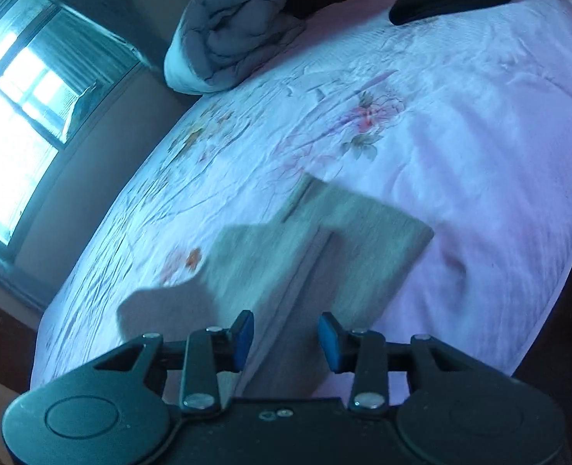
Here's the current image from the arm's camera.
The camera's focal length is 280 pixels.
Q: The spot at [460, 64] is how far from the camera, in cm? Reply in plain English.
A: The spot at [460, 64] sits 24.3 centimetres from the camera.
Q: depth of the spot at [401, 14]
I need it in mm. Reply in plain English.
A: From the lens, the spot at [401, 14] is about 414 millimetres away.
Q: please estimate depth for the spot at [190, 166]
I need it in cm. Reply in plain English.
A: The spot at [190, 166] appears at a camera distance of 58.4 centimetres.
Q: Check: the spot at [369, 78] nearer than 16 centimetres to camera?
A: no
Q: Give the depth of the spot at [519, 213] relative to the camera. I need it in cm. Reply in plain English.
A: The spot at [519, 213] is at a depth of 14.1 centimetres.
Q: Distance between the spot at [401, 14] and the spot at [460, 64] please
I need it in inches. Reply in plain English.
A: The vector from the spot at [401, 14] to the spot at [460, 64] has a length of 11.7 inches.
